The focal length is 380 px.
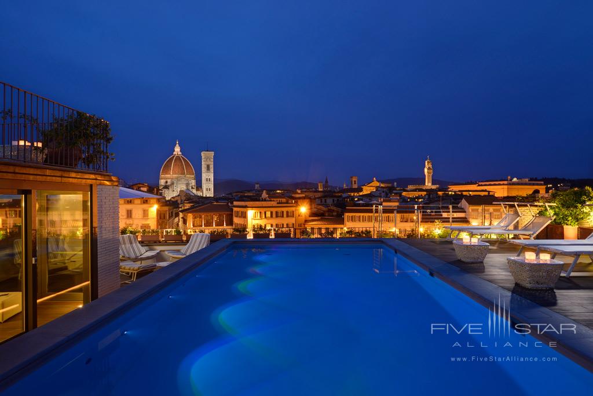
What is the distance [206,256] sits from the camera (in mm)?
8164

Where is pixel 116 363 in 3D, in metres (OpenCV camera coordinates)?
(-1.79, 1.65, 3.82)

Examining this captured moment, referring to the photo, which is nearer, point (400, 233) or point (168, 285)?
point (168, 285)

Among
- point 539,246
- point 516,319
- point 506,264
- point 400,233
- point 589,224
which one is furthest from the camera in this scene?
point 400,233

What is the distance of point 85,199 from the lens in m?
5.96

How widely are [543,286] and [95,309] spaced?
5295 millimetres

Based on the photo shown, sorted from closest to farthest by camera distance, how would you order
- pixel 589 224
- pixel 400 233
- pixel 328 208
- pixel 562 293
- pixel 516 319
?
pixel 516 319 → pixel 562 293 → pixel 589 224 → pixel 400 233 → pixel 328 208

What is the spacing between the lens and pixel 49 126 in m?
5.75

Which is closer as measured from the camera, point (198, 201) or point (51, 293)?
point (51, 293)

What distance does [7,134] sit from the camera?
542 cm

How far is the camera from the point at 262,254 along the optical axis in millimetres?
9906

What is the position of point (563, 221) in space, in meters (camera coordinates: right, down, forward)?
(6.38, 0.57, 9.16)

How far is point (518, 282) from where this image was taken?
5.09m

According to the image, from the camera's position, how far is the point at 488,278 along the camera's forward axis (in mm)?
5578

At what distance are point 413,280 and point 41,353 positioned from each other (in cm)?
574

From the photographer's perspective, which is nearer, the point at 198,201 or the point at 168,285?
the point at 168,285

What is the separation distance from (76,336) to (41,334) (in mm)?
277

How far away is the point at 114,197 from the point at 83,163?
773mm

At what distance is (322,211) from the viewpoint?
65625 mm

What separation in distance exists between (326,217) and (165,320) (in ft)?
169

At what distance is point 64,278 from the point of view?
557 cm

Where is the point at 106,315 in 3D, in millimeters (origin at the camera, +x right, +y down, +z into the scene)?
(-1972, 1216, 3992)

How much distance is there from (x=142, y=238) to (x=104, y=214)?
21.9ft
